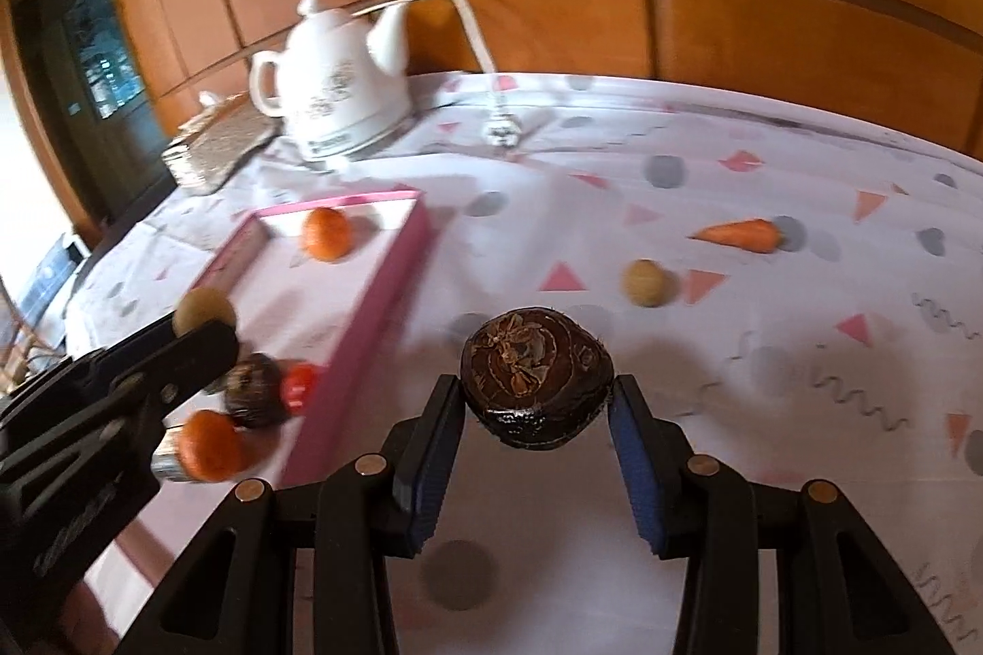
For my lab report, what is the width of the dark wrinkly brown fruit at pixel (535,373)?
(A) 1.1 centimetres (B) 2.6 centimetres (C) 1.7 centimetres (D) 4.1 centimetres
Answer: (D) 4.1 centimetres
Range to the red fruit at pixel (300,379)?
(A) 12.0 centimetres (B) 18.1 centimetres (C) 7.9 centimetres
Answer: (B) 18.1 centimetres
What is the distance between the camera and the dark wrinkly brown fruit at pixel (535,373)?
(A) 6.1 centimetres (B) 10.9 centimetres
Answer: (B) 10.9 centimetres
The orange carrot or the white kettle: which one is nearer the camera?
(A) the white kettle (B) the orange carrot
Answer: (B) the orange carrot
